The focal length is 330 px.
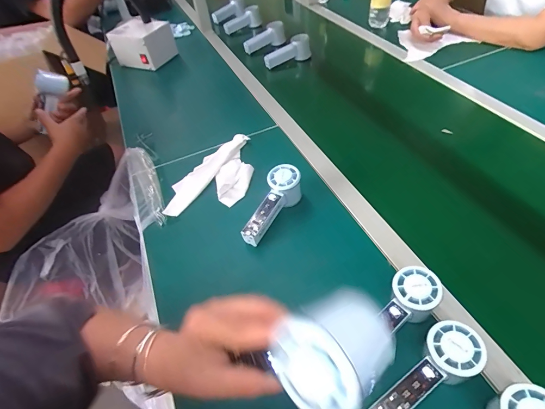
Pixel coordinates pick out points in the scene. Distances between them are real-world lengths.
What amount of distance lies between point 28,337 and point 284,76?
3.014 feet

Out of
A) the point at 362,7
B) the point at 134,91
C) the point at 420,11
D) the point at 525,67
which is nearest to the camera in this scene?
the point at 525,67

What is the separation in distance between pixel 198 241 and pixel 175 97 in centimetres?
89.4

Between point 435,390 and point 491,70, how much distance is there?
83.0 centimetres

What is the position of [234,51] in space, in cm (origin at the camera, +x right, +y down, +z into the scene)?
(-14.2, -57.4, 122.5)

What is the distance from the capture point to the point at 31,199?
623mm

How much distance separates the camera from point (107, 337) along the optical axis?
357 millimetres

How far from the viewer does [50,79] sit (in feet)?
2.474

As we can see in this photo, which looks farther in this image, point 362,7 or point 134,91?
point 362,7

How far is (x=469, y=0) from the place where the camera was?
43.29 inches

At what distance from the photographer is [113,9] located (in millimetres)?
1441

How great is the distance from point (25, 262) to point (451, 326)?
84.3cm

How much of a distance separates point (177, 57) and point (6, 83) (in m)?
0.530

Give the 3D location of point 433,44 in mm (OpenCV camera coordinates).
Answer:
(475, -471, 960)

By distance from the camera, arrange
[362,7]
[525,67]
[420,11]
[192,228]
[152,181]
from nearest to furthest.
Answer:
[192,228] → [152,181] → [525,67] → [420,11] → [362,7]

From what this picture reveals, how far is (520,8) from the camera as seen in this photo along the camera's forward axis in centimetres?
101.6

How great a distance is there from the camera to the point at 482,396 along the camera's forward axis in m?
0.365

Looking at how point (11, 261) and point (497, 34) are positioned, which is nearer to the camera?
point (11, 261)

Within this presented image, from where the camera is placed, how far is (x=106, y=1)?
4.518 feet

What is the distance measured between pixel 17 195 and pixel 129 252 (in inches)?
13.10

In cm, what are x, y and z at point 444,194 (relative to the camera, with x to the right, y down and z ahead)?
(59.2, -3.5, 112.4)

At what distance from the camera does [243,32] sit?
122.5 cm
